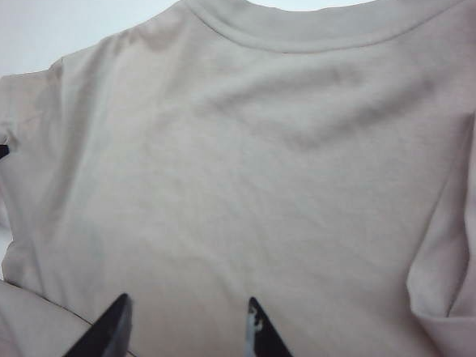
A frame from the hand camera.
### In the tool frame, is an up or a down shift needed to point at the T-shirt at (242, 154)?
down

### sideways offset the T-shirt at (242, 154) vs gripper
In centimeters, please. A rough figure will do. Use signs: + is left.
-2

